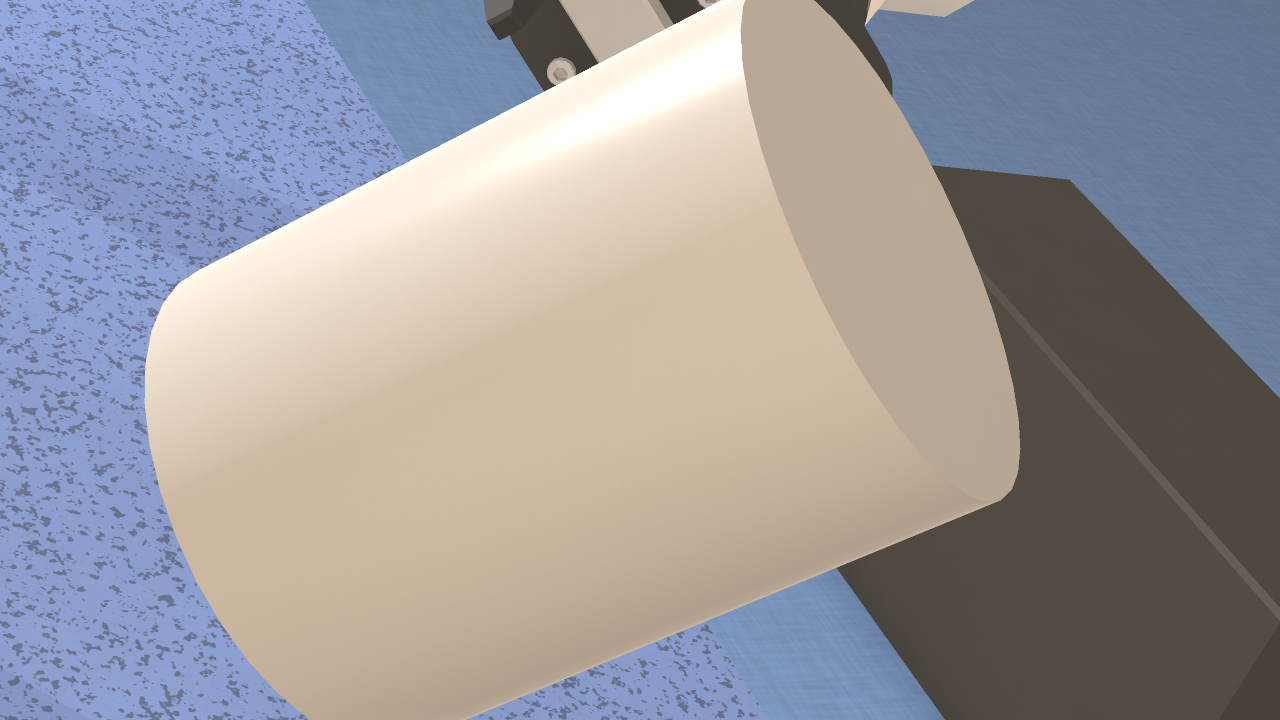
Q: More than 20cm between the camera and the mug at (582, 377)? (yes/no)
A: yes
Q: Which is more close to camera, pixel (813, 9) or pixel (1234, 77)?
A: pixel (813, 9)
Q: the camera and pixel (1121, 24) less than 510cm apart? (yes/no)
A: yes
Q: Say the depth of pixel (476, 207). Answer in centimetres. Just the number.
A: 33.0
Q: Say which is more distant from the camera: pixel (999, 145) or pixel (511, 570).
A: pixel (999, 145)
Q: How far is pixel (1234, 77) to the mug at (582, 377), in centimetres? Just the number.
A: 313.6
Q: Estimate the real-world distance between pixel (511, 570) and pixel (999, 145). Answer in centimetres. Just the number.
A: 256.2
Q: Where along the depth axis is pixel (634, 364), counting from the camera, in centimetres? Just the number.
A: 31.5
